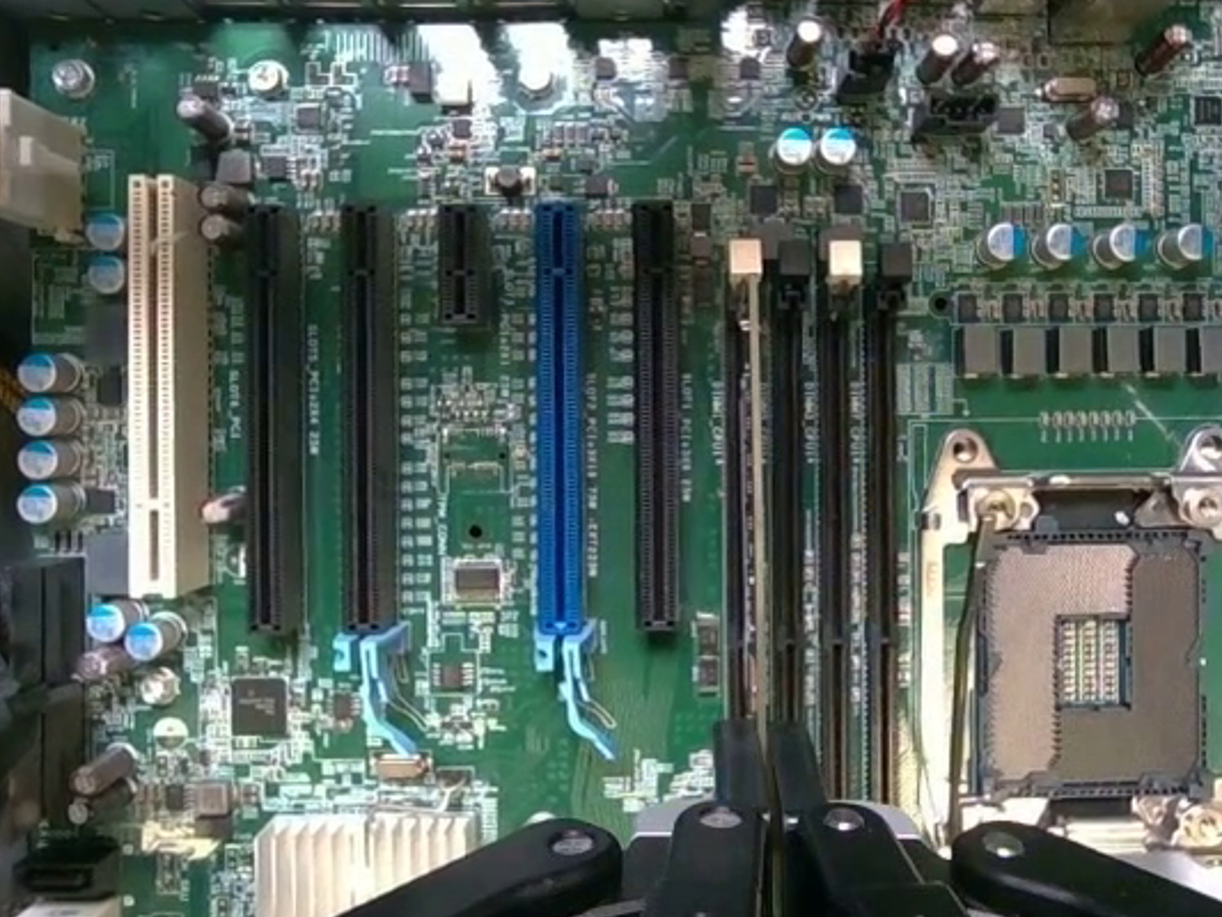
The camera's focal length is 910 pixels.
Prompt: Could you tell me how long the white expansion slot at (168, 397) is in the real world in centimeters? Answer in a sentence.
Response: From one end to the other, the white expansion slot at (168, 397) is roughly 8.5 cm.

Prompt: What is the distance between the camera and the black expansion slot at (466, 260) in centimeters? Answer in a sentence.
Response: The black expansion slot at (466, 260) sits 18.9 cm from the camera.

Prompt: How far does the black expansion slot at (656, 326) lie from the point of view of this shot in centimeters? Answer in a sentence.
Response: The camera depth at the black expansion slot at (656, 326) is 19.4 cm.

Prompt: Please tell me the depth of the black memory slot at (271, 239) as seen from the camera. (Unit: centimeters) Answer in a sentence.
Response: The depth of the black memory slot at (271, 239) is 18.8 cm.

